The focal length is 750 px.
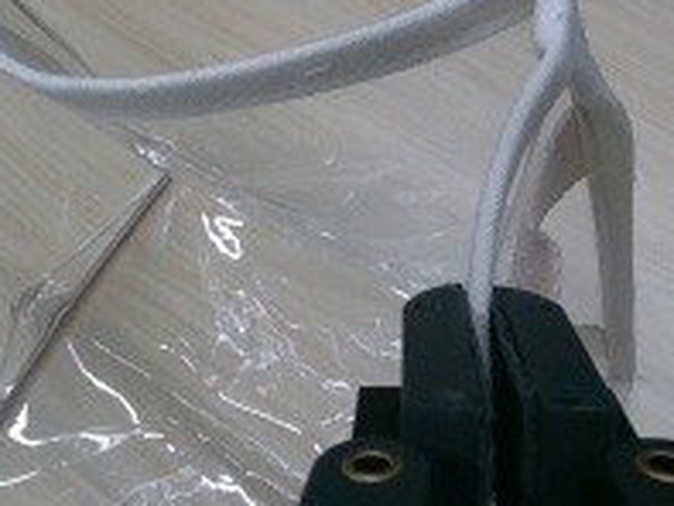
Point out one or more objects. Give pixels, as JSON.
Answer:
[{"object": "clear plastic bag", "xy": [32, 401]}]

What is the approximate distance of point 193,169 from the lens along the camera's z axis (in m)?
0.385

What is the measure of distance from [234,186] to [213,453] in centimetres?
13.0

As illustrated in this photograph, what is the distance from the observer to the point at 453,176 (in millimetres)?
351

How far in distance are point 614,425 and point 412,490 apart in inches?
0.92

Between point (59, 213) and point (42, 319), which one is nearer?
point (42, 319)

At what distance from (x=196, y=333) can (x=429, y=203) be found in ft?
0.400

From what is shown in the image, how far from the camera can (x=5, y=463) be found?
1.110ft

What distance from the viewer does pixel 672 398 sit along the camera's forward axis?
28.5 cm

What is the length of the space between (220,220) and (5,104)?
0.513 feet

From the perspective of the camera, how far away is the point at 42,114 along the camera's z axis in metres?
0.423

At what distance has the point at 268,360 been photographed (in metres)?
0.331

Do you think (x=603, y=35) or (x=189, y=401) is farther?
(x=603, y=35)

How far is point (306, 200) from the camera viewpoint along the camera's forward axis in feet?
1.189

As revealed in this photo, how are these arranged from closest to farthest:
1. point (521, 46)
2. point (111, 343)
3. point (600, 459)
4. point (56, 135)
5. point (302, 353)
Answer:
point (600, 459)
point (302, 353)
point (111, 343)
point (521, 46)
point (56, 135)

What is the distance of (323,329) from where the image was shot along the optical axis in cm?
33.1

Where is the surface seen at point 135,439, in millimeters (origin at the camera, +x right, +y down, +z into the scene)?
(-87, 81, 328)

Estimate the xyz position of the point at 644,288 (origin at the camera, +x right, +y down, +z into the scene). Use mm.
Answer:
(132, 15, 307)
